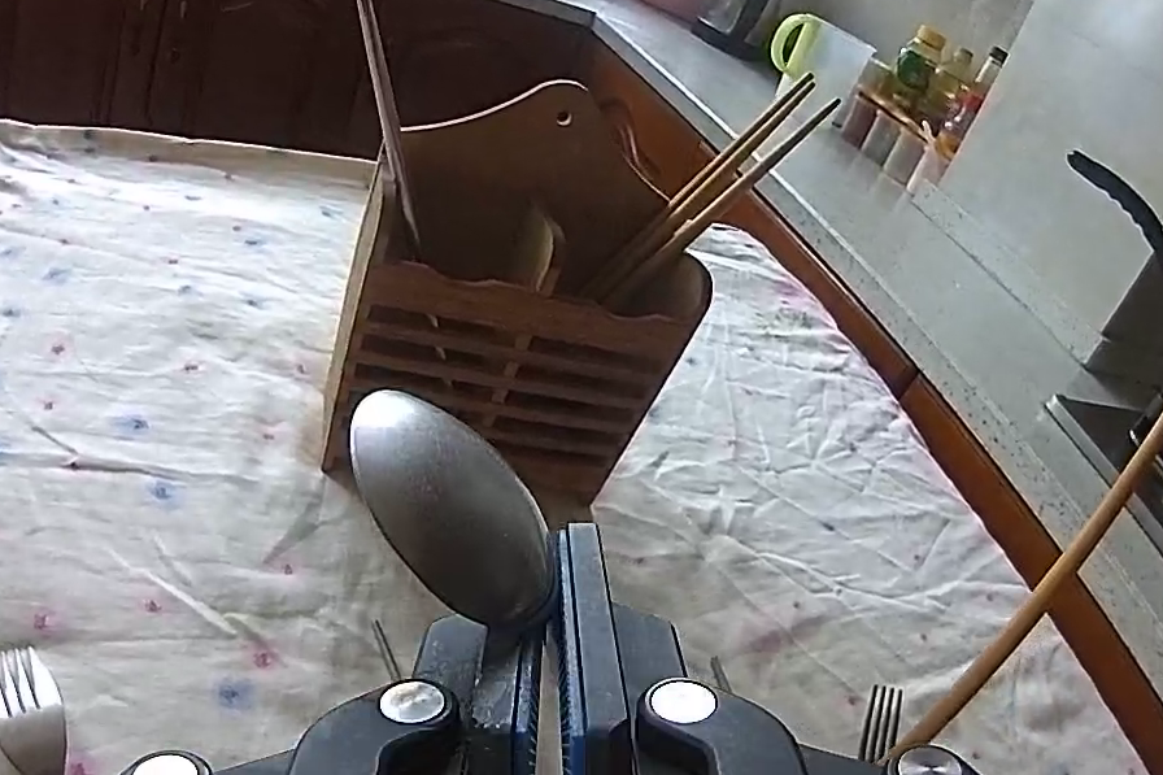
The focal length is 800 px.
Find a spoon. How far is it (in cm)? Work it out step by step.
Location: (444, 497)
Edge pixels: (366, 397), (537, 619)
Span in pixels = √((537 - 366)² + (619 - 397)²) = 280 px
Physical span ≈ 3.7 cm
Depth = focal length × physical span / span in pixels = 800 × 3.7 / 280 = 10.6 cm
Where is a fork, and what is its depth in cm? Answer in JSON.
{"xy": [18, 696], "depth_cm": 21.0}
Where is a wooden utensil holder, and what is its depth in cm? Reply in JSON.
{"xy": [552, 379], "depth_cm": 35.5}
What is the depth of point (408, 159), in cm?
34.2
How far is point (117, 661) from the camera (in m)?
0.245
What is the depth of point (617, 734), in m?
0.078
